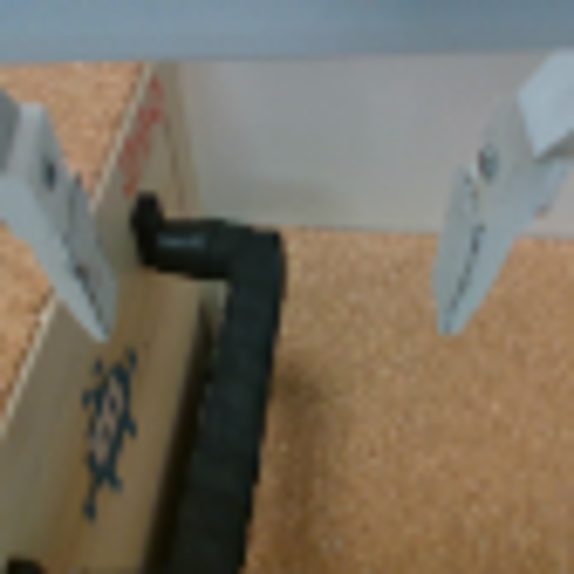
| the spot at 317,379 range from camera | 499 millimeters |
| the spot at 249,365 depth value | 322 millimeters |
| foreground pick, the spot at 58,420 vs the spot at 324,427 | the spot at 58,420 |
| the spot at 372,263 depth value | 564 millimeters |
